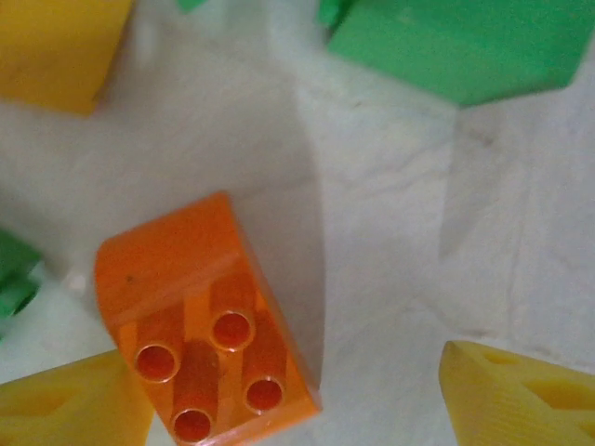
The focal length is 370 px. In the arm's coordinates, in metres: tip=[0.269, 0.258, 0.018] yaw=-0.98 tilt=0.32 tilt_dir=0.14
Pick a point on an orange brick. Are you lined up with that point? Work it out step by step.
Orange brick: at (201, 321)
Where the gripper would land: (299, 361)
Offset right in the image: about -0.022 m
Offset up in the image: about 0.019 m
Image right, in the arm's axes = (cos(yaw), sin(yaw)) = (cos(-0.98), sin(-0.98)) = (0.557, -0.830)
Image up, in the arm's axes = (-sin(yaw), cos(yaw)) = (0.830, 0.557)
Move = offset right * image right + offset up * image up = -0.022 * (0.557, -0.830) + 0.019 * (0.830, 0.557) = (0.004, 0.029) m
New position = tip + move = (0.269, 0.258) + (0.004, 0.029) = (0.273, 0.287) m
Length of the move = sqrt(0.004^2 + 0.029^2) = 0.029 m
Lined up (within 0.02 m)? 0.029 >= 0.02, so no
